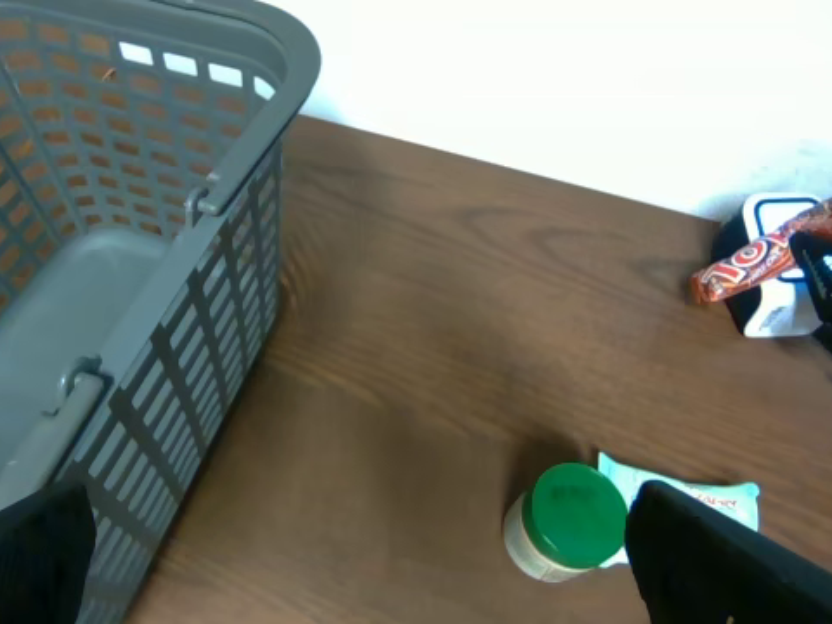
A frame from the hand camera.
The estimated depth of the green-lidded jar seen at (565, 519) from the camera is 374 millimetres.
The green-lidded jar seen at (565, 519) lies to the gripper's right.
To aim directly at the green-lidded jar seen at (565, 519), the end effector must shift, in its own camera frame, down.
